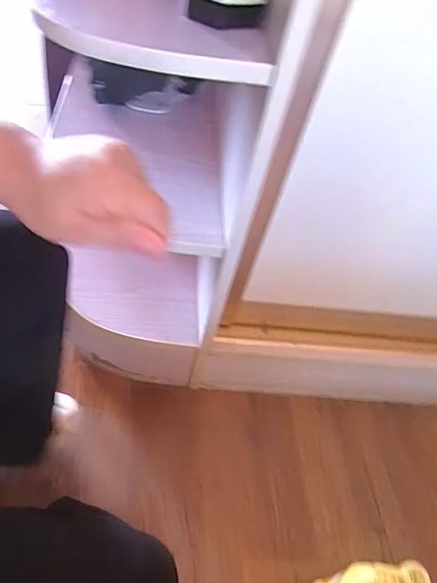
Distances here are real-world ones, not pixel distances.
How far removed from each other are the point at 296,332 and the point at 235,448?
0.226m

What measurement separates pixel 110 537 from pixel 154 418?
1.045ft

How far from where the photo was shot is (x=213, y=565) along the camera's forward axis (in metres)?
0.643

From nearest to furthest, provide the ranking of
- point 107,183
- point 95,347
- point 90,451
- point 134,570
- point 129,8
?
point 107,183
point 134,570
point 129,8
point 90,451
point 95,347

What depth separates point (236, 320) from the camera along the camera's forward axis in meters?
0.786

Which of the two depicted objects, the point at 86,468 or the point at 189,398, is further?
the point at 189,398

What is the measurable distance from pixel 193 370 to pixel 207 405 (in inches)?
2.87

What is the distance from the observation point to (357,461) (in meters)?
0.808

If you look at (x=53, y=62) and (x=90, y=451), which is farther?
(x=53, y=62)

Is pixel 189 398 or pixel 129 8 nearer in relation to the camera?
pixel 129 8

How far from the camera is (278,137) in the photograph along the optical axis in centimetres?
50.3

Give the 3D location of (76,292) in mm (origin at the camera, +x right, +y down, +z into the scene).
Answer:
(-253, 3, 761)

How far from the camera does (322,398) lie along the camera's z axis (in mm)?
870

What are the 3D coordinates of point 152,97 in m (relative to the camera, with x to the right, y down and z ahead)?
(-0.114, -0.318, 0.750)

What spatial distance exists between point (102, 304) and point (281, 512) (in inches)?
17.64

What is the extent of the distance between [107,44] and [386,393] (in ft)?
2.446

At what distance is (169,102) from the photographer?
76.7 centimetres

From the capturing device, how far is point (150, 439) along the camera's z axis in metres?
0.743

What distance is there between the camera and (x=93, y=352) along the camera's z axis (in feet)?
2.593

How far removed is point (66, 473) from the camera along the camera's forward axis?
65.8cm

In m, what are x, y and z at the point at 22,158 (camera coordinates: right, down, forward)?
(-0.121, -0.081, 0.265)

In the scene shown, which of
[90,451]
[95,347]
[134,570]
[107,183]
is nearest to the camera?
[107,183]

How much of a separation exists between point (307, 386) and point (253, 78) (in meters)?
0.577
